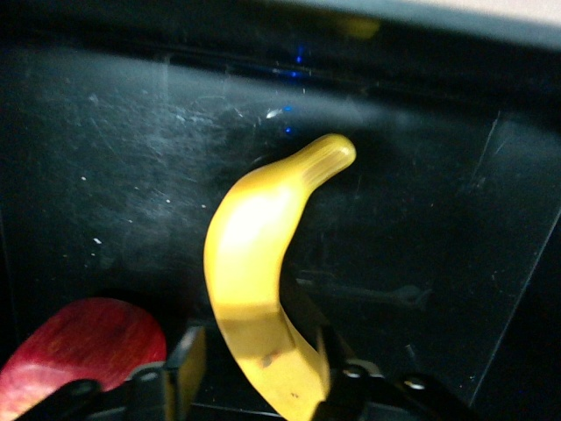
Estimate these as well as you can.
Query: Is the red apple at [83, 351] leftwards compared to the claw? Reply YES or NO.
Result: YES
Query: Measure how far the yellow banana at [264, 254] is from the gripper's fingertips. I need it in centimetres. Just the number.
Result: 4.5
